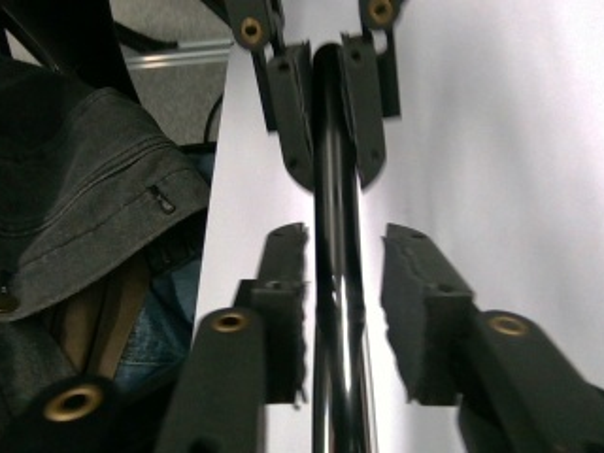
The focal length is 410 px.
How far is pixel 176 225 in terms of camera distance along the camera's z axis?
0.28m

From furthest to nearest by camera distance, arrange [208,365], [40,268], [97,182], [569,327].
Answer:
[97,182], [40,268], [569,327], [208,365]

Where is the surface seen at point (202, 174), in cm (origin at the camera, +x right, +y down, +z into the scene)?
(-6.7, -3.5, 27.6)

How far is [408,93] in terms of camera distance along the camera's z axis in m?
0.22

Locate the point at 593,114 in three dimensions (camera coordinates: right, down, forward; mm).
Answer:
(143, -55, 199)

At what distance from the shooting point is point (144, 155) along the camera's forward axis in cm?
27.5

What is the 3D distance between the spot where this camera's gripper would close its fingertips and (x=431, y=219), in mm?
94

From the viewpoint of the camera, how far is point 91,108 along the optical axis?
299 millimetres

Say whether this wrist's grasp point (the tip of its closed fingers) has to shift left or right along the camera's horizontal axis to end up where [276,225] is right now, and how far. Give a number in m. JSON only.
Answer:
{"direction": "left", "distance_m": 0.022}

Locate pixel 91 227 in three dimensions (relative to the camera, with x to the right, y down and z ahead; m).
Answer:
(-0.132, 0.001, 0.257)

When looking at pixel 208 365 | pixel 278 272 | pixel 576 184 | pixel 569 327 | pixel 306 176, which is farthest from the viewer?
pixel 576 184

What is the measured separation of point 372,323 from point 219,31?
1.19 meters

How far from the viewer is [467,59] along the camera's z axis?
0.738 ft

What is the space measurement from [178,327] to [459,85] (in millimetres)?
244

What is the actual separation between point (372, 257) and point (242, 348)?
0.426ft

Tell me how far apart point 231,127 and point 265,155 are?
0.097ft

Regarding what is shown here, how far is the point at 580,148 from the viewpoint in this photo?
19.3 cm

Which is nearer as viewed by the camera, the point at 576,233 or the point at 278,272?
the point at 278,272

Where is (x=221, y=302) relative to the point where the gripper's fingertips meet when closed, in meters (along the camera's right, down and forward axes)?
(-0.046, 0.027, 0.078)

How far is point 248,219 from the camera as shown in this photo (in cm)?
20.6

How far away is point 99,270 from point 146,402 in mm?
207

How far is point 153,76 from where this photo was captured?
1138mm

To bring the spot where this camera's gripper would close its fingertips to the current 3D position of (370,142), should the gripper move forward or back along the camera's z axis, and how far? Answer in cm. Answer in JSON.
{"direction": "back", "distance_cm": 2.1}

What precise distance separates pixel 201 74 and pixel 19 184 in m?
0.93

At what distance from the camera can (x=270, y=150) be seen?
22.0 centimetres

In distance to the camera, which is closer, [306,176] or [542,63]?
[306,176]

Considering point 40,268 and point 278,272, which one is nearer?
point 278,272
